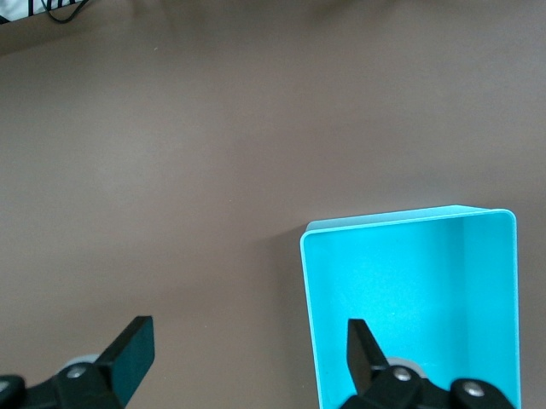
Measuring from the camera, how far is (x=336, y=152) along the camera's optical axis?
46.1cm

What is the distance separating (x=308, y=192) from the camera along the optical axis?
472 mm

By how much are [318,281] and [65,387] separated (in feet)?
1.350

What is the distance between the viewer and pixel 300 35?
44.2cm

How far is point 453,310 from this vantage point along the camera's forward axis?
1.540 ft

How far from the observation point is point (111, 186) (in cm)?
49.4

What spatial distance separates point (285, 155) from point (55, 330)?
0.470 m

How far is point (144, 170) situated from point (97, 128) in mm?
93

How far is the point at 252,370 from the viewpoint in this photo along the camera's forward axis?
51.9 cm

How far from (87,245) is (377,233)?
44.1 cm

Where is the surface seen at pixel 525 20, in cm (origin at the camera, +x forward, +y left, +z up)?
(41.8, -31.8, 23.6)

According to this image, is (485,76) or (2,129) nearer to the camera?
(485,76)

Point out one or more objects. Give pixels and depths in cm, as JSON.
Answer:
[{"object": "bin", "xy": [409, 297], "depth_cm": 47.5}]

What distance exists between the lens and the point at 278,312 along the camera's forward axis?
1.645 ft

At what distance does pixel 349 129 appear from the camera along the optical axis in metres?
0.455

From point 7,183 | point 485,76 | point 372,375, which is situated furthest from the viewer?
point 7,183

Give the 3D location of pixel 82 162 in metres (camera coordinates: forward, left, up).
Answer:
(0.492, 0.289, 0.065)

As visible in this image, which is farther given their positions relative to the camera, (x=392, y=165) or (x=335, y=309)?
(x=335, y=309)
